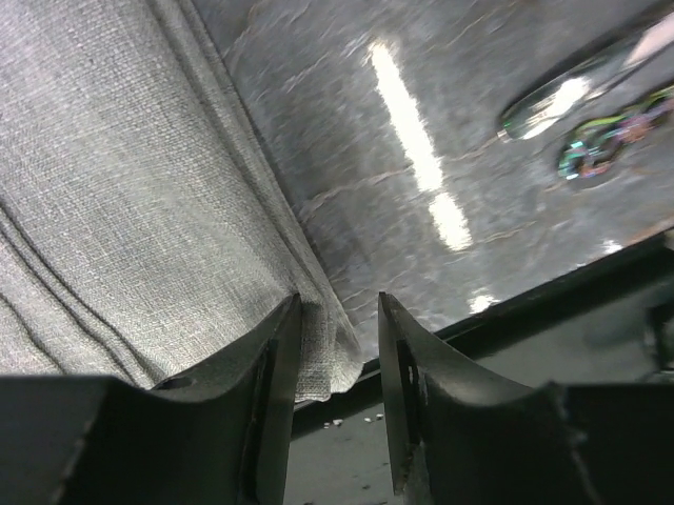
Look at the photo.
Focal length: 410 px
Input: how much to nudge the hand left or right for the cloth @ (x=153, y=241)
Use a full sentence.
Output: In the left-right direction, the cloth is displaced from the claw by 0.063 metres left.
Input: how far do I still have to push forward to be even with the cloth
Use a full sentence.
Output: Only counting the approach direction, the cloth is forward of the fingertip plane by 0.012 metres.
